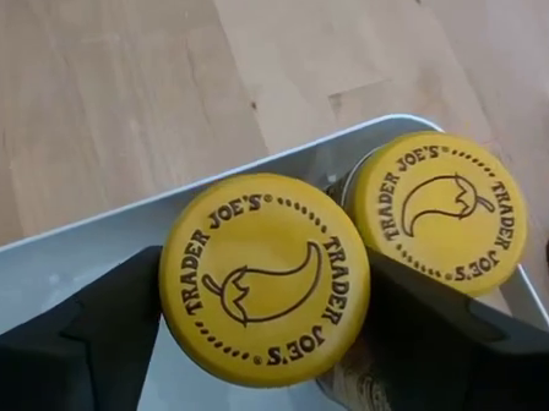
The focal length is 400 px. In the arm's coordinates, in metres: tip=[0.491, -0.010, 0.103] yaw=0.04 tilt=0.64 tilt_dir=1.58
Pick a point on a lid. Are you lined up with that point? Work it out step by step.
Lid: at (181, 336)
Spot straight below the gripper: (259, 261)
Error right in the picture ≈ -0.019 m
Error up in the picture ≈ -0.018 m
Picture right, in the arm's axes = (cos(yaw), sin(yaw)) = (cos(0.04), sin(0.04)) = (0.999, 0.040)
Picture up, in the arm's axes = (-sin(yaw), cos(yaw)) = (-0.040, 0.999)
Move = error right × picture right + error up × picture up = -0.019 × (0.999, 0.040) + (-0.018) × (-0.040, 0.999) = (-0.018, -0.019) m
New position = tip + move = (0.491, -0.010) + (-0.018, -0.019) = (0.473, -0.029) m
Distance to move = √((-0.018)² + (-0.019)²) = 0.026 m
Lined up (within 0.02 m)? 0.026 ≥ 0.02, so no
